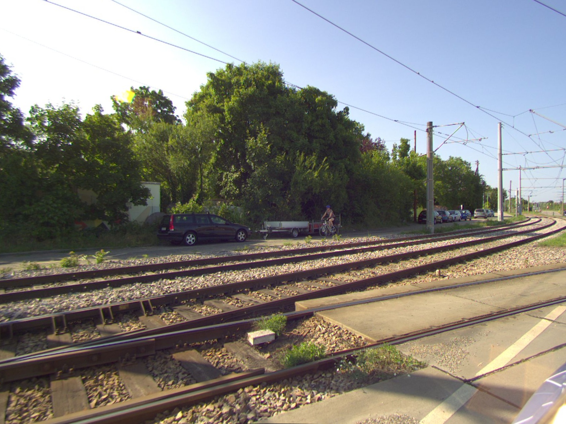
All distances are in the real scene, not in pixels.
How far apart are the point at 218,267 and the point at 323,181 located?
15293mm

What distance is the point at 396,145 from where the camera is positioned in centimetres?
4117

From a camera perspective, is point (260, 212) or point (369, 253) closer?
point (369, 253)

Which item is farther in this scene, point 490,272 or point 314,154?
point 314,154

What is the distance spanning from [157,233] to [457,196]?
71150mm

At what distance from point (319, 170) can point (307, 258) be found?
39.3ft

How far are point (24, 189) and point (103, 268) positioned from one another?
9.66 metres

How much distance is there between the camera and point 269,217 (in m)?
21.9

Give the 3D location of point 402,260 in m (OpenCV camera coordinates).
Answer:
(3.73, 1.45, 11.08)

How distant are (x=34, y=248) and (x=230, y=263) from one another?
897cm

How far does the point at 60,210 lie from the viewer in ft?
49.5

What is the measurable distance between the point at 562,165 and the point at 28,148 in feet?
149

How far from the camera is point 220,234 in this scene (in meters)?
16.6

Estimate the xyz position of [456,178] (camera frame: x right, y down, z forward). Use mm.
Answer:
(36206, -6675, 73793)

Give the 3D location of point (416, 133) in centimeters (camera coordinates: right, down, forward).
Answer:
(1513, -854, 4004)

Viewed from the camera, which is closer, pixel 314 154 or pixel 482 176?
pixel 314 154

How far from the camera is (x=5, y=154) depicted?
645 inches

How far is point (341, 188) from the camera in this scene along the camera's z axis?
26365 mm

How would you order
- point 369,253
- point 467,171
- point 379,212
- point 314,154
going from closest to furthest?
point 369,253 → point 314,154 → point 379,212 → point 467,171

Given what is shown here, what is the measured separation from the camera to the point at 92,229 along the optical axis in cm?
1663

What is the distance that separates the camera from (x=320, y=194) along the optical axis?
24967 millimetres

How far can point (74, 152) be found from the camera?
15.8 meters

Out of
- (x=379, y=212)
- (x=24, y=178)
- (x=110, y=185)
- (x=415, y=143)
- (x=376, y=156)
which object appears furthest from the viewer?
(x=415, y=143)
